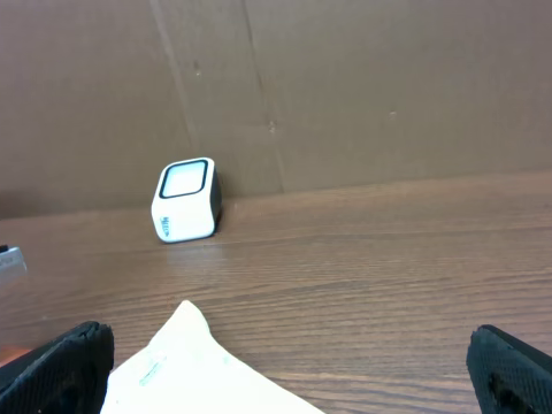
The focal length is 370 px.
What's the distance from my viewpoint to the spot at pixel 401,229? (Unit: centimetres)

approx. 48.0 cm

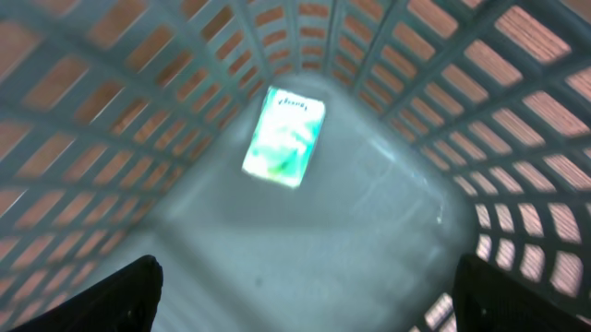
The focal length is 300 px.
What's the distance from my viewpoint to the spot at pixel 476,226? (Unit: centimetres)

approx. 24.9 cm

